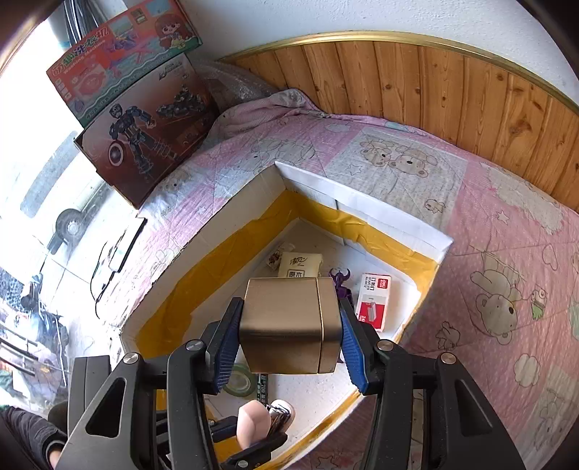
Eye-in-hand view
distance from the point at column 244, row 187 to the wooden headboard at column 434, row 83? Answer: 41.4 centimeters.
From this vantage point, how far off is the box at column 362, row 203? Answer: 20.2 centimeters.
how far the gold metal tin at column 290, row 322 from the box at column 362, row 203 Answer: 14.4 centimeters.
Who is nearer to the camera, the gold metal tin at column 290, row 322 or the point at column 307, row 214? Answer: The gold metal tin at column 290, row 322.
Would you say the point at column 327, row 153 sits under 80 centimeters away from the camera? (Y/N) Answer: Y.
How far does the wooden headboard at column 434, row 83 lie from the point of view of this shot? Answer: 27.4 centimeters.
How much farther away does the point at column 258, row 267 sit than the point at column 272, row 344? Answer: 23.6 centimeters.
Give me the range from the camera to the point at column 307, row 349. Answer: 10.2 centimeters.
